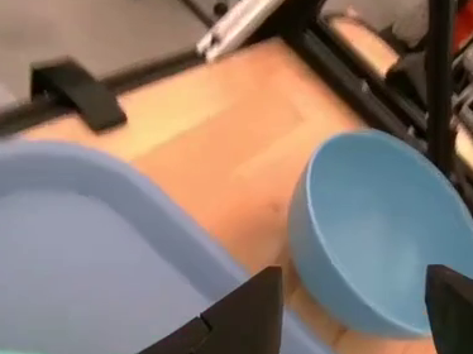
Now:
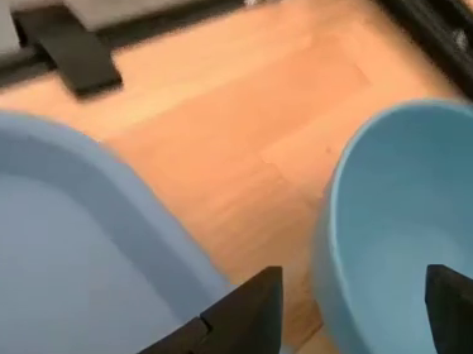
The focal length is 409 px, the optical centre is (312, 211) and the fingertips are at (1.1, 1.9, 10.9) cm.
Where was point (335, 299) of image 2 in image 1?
[322, 266]
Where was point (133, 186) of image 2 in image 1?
[157, 194]
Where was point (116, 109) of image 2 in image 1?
[127, 140]
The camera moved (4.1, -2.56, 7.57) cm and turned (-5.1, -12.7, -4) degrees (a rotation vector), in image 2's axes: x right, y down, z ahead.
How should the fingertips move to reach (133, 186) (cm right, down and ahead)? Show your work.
Same point in image 1: (157, 194)
Lens distortion: small
Without the rotation = (157, 194) rotated by (5.1, 12.7, 4) degrees = (256, 152)
Parallax in x = 256 - 133 = 123 px
Pixels from centre = 256 - 312 = -56 px
Depth = (focal length · move right - pixels from centre · move ahead) / parallax = (409 · 4.1 - (-56) · 7.57) / 123 = (1676.9 - (-423.92)) / 123 = 2100.82 / 123 = 17.1 cm
Right of the camera = (x - centre x) · depth / focal length = (133 - 312) · 17.1 / 409 = -7.5 cm
Down from the camera = (y - centre y) · depth / focal length = (186 - 211) · 17.1 / 409 = -1.0 cm
Offset = (right, down, depth) - fingertips = (-7.5, -1.0, 17.1) - (1.1, 1.9, 10.9) = (-8.6, -2.9, 6.2) cm
Between the fingers? no
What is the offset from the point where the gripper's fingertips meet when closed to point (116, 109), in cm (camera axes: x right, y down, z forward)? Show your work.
Same point in image 1: (127, 140)
Lens distortion: small
Without the rotation = (127, 140) rotated by (5.1, 12.7, 4) degrees = (231, 99)
Parallax in x = 231 - 116 = 115 px
Pixels from centre = 231 - 312 = -81 px
Depth = (focal length · move right - pixels from centre · move ahead) / parallax = (409 · 4.1 - (-81) · 7.57) / 115 = (1676.9 - (-613.17)) / 115 = 2290.07 / 115 = 19.9 cm
Right of the camera = (x - centre x) · depth / focal length = (116 - 312) · 19.9 / 409 = -9.5 cm
Down from the camera = (y - centre y) · depth / focal length = (109 - 211) · 19.9 / 409 = -5.0 cm
Offset = (right, down, depth) - fingertips = (-9.5, -5.0, 19.9) - (1.1, 1.9, 10.9) = (-10.6, -6.9, 9.0) cm
Between the fingers? no
